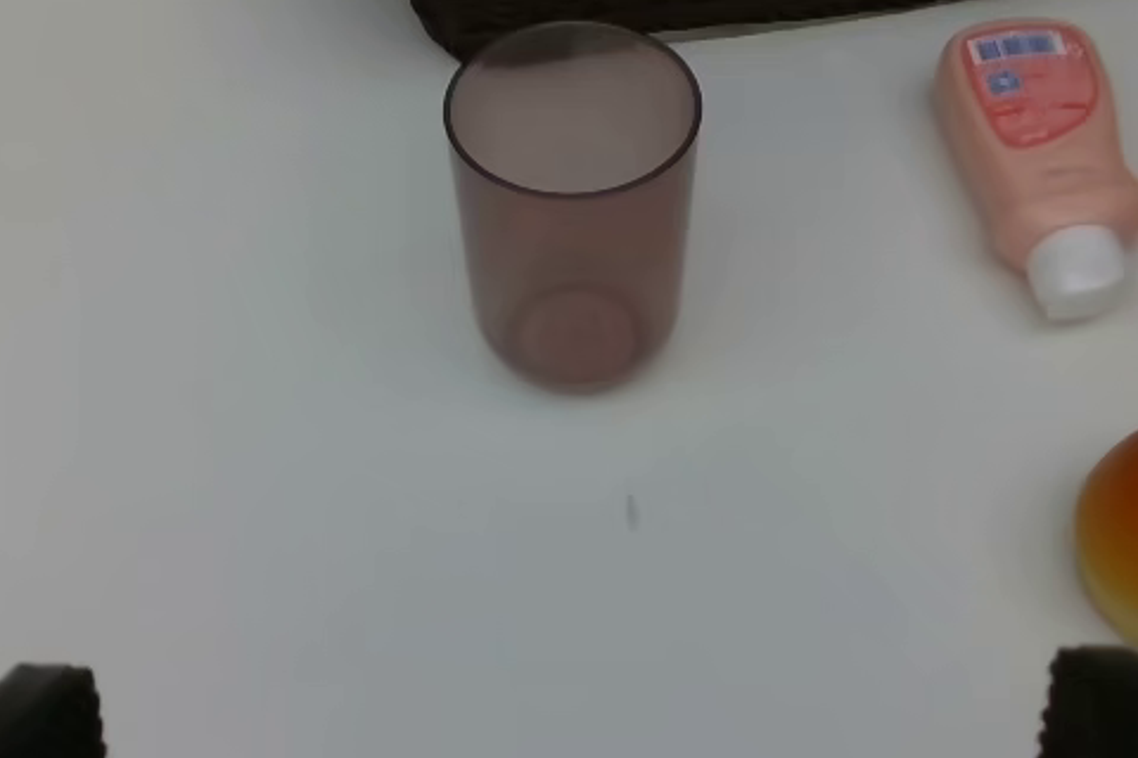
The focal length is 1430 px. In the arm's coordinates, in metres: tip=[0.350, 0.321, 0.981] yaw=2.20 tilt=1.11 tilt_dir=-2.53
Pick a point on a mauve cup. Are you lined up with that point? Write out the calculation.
Mauve cup: pixel (572, 119)
Spot straight below the gripper: below the picture
Offset right in the picture: about 0.016 m
Offset up in the picture: about 0.258 m
Picture right, in the arm's axes = (cos(yaw), sin(yaw)) = (cos(2.20), sin(2.20)) = (-0.589, 0.808)
Picture up, in the arm's axes = (-sin(yaw), cos(yaw)) = (-0.808, -0.589)
Move = offset right * picture right + offset up * picture up = 0.016 * (-0.589, 0.808) + 0.258 * (-0.808, -0.589) = (-0.218, -0.139) m
New position = tip + move = (0.350, 0.321) + (-0.218, -0.139) = (0.132, 0.182) m
Distance to move = sqrt((-0.218)^2 + (-0.139)^2) = 0.259 m
Lined up (within 0.02 m)? 0.259 >= 0.02, so no
